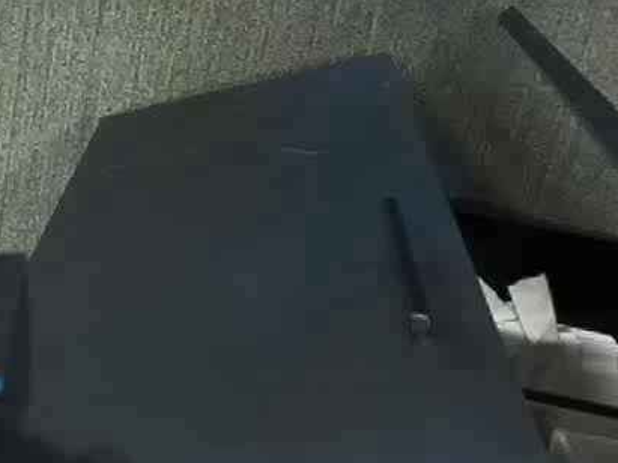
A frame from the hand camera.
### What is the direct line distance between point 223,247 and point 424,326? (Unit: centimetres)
21 cm

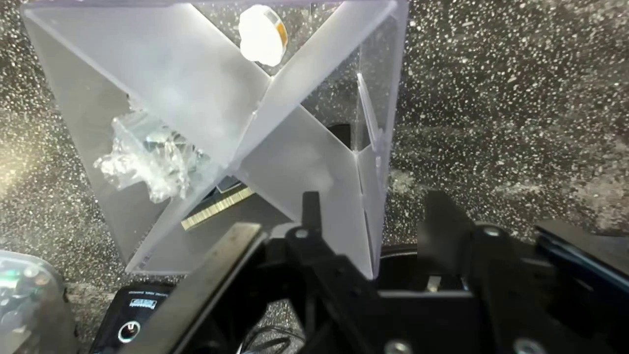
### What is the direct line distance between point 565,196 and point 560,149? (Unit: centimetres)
6 cm

